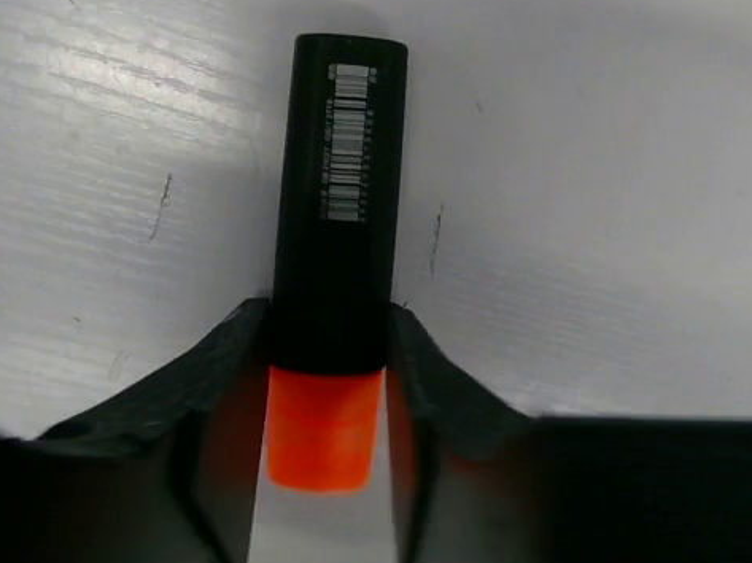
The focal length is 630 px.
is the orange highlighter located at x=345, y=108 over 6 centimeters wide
no
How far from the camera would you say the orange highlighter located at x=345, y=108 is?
Roughly 131 millimeters.
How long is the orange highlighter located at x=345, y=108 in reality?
Estimated 103 millimeters.
